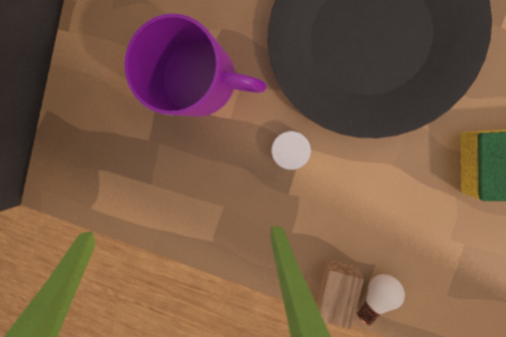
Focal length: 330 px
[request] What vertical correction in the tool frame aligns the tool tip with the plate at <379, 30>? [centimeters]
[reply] 2.8cm up
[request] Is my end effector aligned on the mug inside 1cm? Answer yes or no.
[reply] no
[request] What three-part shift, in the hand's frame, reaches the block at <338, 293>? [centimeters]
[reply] 12.6cm right / 20.4cm down / 15.2cm forward
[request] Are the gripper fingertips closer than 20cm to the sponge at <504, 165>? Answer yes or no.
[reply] no
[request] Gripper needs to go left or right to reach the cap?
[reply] right
